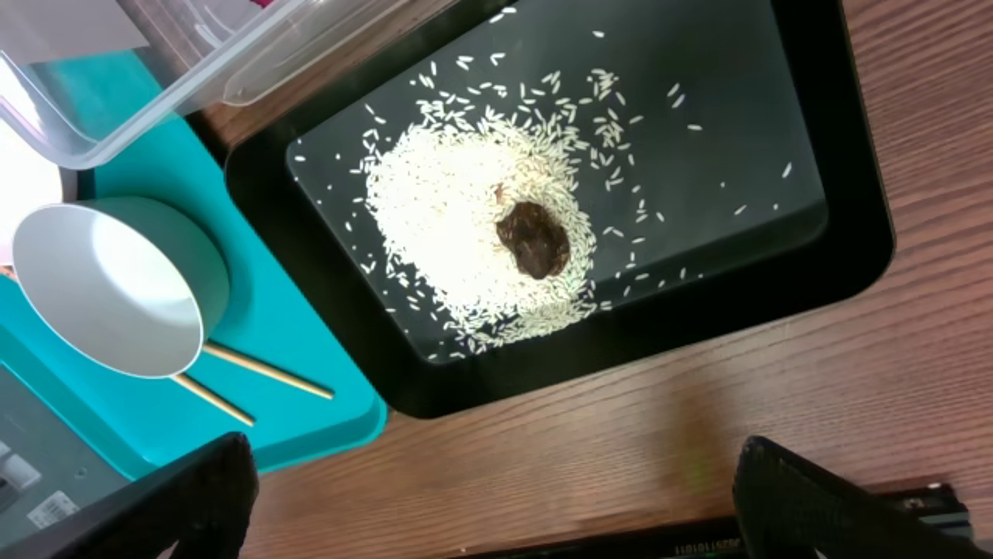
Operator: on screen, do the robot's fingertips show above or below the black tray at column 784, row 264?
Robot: below
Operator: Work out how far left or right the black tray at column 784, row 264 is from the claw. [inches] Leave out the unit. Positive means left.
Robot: -5.8
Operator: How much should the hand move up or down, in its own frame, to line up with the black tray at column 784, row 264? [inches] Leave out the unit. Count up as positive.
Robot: -1.1
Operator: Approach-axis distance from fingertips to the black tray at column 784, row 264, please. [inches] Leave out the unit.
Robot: 6.4
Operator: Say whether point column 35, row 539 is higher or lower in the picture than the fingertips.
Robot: lower
